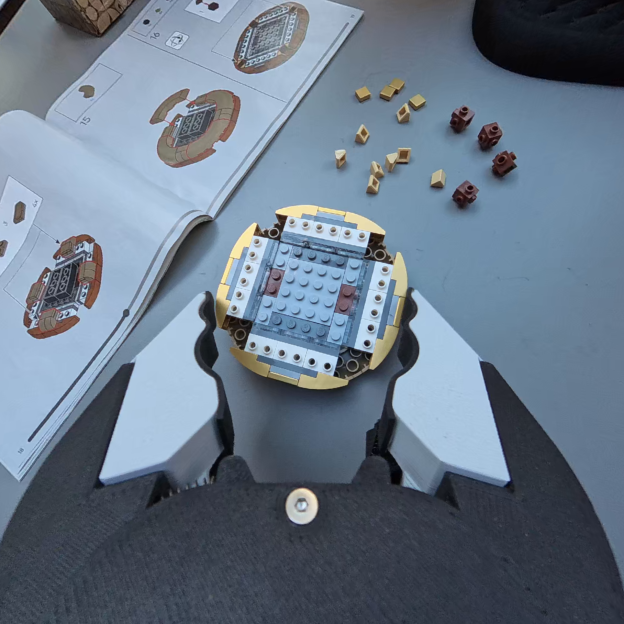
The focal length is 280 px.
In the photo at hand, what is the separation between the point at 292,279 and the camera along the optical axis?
0.494 feet

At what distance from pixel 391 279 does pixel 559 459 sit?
0.099m

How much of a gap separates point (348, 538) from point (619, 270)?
0.660 ft

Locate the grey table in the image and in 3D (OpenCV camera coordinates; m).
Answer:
(515, 305), at (0.112, -0.003, 0.153)

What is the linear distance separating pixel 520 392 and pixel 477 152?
0.146m

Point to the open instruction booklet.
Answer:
(123,163)

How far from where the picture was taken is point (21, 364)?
17.4 centimetres

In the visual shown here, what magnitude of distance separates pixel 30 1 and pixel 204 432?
0.438m

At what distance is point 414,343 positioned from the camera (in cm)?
9.6

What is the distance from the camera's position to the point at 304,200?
18.1 cm

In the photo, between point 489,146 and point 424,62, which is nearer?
point 489,146

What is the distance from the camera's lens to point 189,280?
0.177 metres

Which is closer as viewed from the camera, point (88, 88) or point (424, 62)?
point (424, 62)

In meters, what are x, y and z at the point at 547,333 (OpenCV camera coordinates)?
(0.125, 0.012, 0.148)

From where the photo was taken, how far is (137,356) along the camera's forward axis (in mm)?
89

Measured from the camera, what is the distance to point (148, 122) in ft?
0.681

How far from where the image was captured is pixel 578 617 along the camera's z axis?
0.135 feet

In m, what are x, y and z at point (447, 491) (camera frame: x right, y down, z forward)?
(0.028, 0.037, 0.057)

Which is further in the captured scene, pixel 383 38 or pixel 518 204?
pixel 383 38
